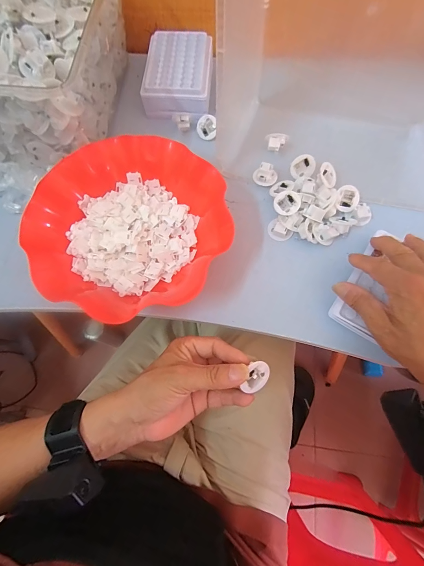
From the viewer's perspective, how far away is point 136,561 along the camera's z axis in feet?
0.80

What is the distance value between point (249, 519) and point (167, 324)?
27.3 cm

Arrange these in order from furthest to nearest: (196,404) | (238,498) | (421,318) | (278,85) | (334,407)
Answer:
1. (334,407)
2. (278,85)
3. (238,498)
4. (196,404)
5. (421,318)

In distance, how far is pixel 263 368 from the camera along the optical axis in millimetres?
273

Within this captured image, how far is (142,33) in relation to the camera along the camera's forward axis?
1.627 ft

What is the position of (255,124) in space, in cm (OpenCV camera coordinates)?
(6.5, -23.3, 42.4)

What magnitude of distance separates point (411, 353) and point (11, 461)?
373 mm

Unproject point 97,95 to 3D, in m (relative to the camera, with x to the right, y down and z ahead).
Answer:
(-0.149, -0.243, 0.372)

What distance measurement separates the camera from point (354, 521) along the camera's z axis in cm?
80.7

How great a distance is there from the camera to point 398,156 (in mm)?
417

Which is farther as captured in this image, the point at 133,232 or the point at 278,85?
the point at 278,85

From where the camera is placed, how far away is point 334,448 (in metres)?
0.89

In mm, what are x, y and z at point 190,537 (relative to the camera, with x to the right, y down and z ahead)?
(-21, 251, 284)

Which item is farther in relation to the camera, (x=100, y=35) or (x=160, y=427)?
(x=100, y=35)

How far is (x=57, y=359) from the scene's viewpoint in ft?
3.32

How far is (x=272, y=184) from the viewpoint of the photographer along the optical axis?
0.39 metres

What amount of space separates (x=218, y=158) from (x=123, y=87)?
0.795 feet

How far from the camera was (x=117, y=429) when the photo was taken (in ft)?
0.88

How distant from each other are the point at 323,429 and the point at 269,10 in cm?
101.0

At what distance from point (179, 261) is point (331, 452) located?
866 millimetres

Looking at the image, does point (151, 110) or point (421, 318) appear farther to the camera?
point (151, 110)

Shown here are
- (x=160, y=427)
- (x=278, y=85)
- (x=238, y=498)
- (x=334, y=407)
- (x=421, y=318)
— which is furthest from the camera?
(x=334, y=407)

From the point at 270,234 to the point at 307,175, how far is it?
0.10 m
